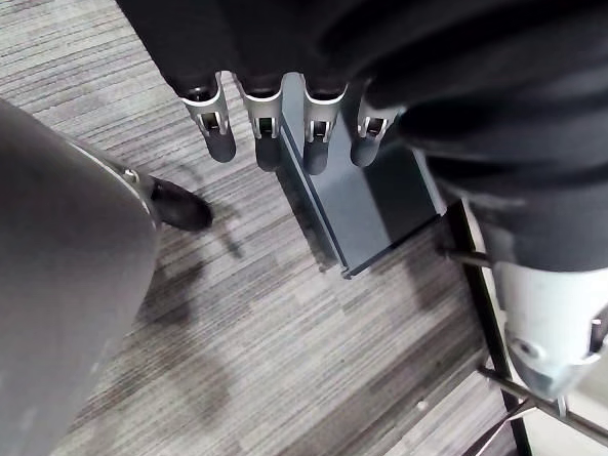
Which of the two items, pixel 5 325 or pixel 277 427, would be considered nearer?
pixel 5 325

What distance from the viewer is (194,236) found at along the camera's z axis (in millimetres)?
554

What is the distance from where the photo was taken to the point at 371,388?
738 mm

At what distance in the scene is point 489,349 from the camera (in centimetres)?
88.7

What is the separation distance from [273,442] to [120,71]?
0.750m

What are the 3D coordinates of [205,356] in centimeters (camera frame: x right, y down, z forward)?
(-18.7, 24.3, 58.2)

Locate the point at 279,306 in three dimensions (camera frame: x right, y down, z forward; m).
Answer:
(-0.050, 0.161, 0.629)

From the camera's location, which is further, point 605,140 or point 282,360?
point 282,360

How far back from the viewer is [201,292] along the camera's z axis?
569 mm

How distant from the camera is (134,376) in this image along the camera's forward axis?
1.771 ft

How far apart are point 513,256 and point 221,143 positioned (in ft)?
0.399

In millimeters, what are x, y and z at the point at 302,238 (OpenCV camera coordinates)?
(-2, 21, 634)

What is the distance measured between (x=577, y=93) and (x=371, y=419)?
0.861 meters

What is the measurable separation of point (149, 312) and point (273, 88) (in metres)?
0.531

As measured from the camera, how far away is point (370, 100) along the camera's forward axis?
8.1 centimetres

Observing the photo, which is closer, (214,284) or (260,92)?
(260,92)

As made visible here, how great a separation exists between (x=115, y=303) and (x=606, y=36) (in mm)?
173

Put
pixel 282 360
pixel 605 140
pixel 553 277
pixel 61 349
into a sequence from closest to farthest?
pixel 605 140 → pixel 553 277 → pixel 61 349 → pixel 282 360

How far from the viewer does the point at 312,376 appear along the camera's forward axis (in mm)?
673

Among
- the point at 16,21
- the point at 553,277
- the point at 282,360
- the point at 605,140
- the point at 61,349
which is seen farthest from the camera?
the point at 282,360

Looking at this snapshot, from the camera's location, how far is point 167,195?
0.501 m

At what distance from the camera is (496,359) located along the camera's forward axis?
0.883 metres

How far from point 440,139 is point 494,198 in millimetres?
17
